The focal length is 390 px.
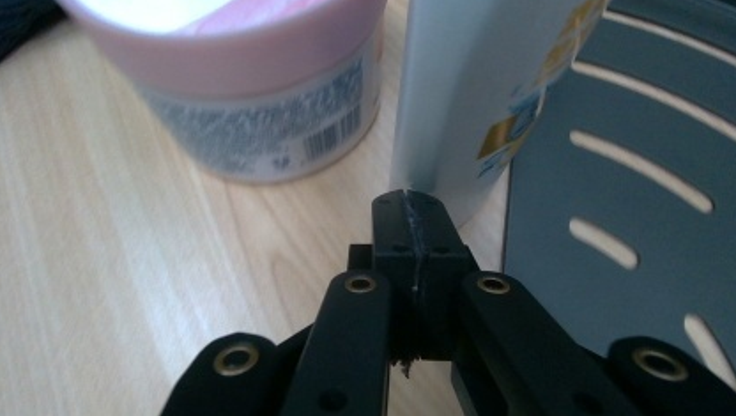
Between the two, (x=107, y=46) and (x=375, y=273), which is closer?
(x=375, y=273)

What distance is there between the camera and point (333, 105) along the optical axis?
0.404ft

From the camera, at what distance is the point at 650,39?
182mm

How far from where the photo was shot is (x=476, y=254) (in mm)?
137

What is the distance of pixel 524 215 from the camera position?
14.3 cm

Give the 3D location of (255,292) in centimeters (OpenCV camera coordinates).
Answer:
(-3.8, 2.9, 13.2)

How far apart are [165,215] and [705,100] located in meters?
0.230

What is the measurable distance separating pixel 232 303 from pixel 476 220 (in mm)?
92

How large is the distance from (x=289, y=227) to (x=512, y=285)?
0.090 meters

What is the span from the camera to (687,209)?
14.5 centimetres

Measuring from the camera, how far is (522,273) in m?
0.134

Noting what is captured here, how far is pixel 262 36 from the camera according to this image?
90mm

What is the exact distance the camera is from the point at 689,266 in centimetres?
13.5

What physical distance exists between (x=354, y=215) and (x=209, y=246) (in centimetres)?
5.4

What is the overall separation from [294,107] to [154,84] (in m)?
0.038

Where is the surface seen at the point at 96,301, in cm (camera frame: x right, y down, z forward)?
(-9.3, 3.2, 13.0)

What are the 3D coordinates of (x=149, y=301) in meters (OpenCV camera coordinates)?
(-0.075, 0.032, 0.130)

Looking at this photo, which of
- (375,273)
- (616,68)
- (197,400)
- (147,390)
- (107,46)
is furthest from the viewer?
(616,68)

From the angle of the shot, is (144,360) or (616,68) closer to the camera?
(144,360)

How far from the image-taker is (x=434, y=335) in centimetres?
7.9

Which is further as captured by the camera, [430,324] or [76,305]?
[76,305]

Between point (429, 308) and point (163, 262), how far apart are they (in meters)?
0.103

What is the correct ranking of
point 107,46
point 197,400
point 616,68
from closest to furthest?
point 197,400 < point 107,46 < point 616,68
